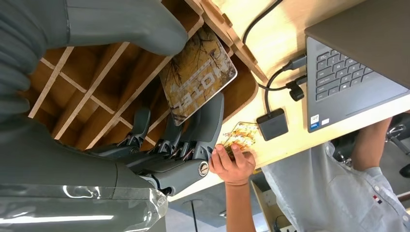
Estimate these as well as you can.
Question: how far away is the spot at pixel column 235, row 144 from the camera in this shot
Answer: Roughly 0.424m

